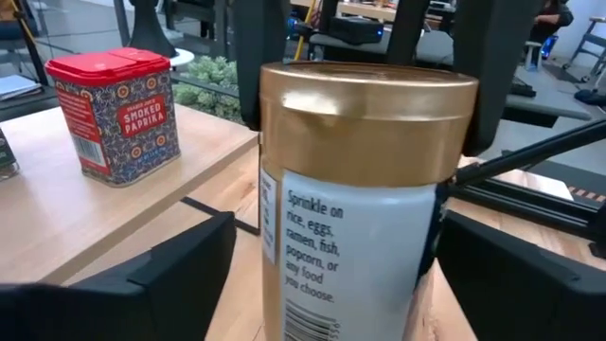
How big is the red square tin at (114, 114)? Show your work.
Physical size ≈ 9.3 cm
Endpoints: (105, 51), (125, 185)
Size in the image = sqrt((125 - 105)^2 + (185 - 51)^2) = 135 px
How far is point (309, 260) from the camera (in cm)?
8.6
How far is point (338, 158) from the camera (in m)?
0.07
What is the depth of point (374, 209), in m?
0.08
